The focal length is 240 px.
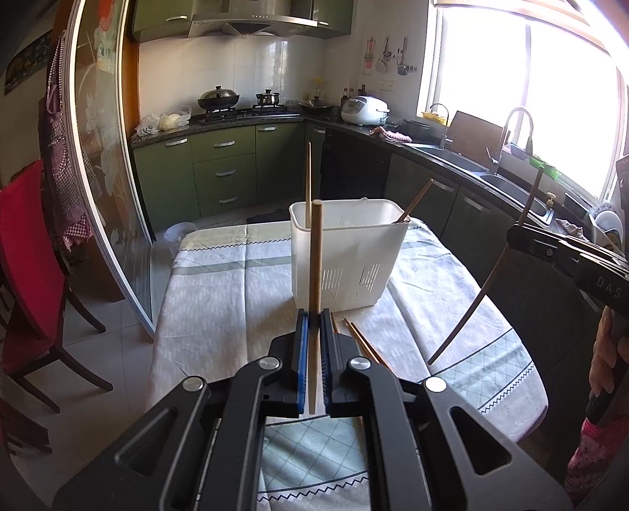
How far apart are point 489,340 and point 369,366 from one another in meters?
0.39

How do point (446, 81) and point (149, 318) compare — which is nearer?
point (149, 318)

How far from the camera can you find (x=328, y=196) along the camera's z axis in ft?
5.54

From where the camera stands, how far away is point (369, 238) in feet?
0.89

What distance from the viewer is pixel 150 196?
4.508ft

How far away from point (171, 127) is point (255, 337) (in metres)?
1.71

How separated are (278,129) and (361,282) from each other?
5.290 feet

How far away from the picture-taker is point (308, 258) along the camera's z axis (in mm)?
270

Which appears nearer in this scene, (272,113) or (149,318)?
(149,318)

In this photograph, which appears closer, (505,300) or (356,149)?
(505,300)

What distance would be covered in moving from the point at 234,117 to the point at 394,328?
1.73m

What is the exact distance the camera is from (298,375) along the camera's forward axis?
0.250ft

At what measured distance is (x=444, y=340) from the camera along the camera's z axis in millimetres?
323

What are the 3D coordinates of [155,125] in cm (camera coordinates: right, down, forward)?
(-111.2, -93.3, 125.8)

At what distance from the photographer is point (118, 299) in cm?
112.0

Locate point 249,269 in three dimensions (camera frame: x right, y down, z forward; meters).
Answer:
(-0.112, 0.020, 0.423)

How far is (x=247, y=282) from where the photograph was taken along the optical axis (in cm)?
39.8

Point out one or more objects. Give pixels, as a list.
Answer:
- pale chopstick (315, 255)
